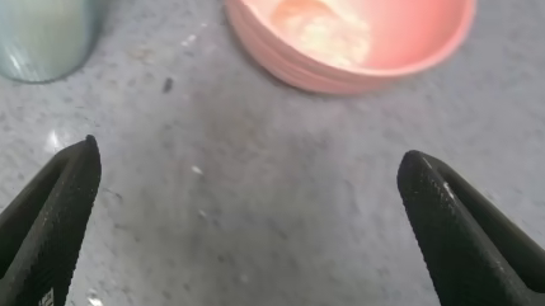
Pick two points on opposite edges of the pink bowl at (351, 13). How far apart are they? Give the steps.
Real size ≈ 13.5 cm
Opposite edges: (230, 19), (471, 19)
Apparent size = 471 - 230 = 241 px
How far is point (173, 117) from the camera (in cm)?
25.9
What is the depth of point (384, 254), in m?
0.256
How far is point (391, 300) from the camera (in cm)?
24.8
